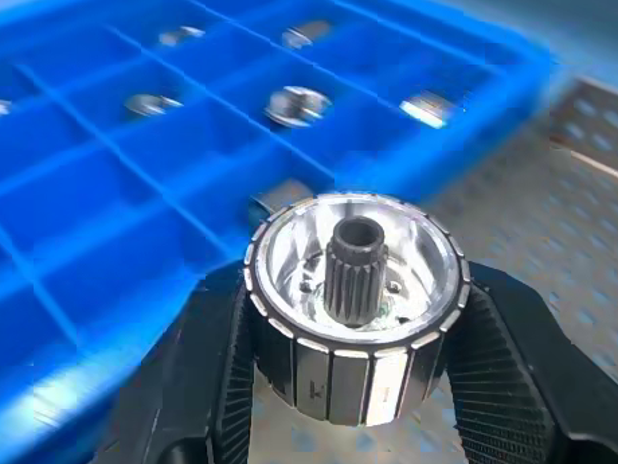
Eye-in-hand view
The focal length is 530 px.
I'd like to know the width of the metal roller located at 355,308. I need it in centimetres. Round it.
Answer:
About 3 cm, judging by the image.
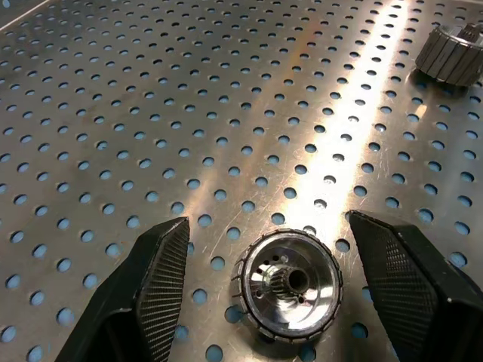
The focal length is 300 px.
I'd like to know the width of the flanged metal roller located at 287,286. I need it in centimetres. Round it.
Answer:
About 4 cm, judging by the image.
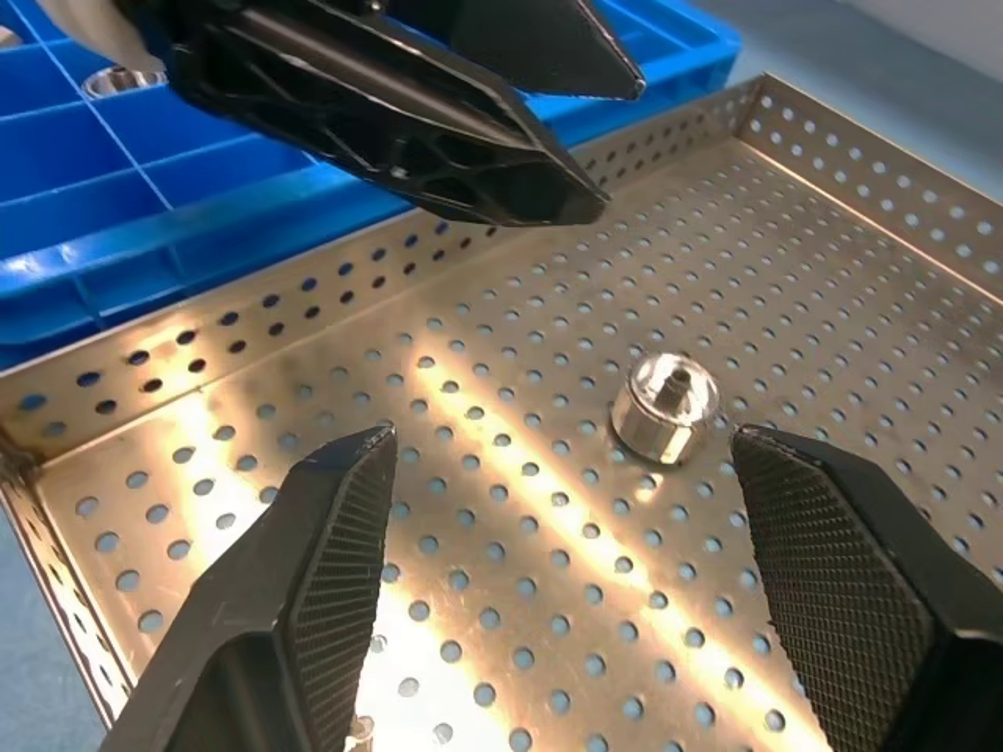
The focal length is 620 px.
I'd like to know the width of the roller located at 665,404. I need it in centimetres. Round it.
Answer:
About 3 cm, judging by the image.
